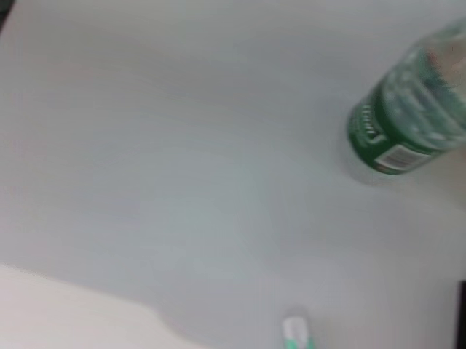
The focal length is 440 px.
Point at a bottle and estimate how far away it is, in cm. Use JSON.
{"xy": [410, 120], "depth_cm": 24.0}
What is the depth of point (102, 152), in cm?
30.1
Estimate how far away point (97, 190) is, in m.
0.294
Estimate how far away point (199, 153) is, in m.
0.312
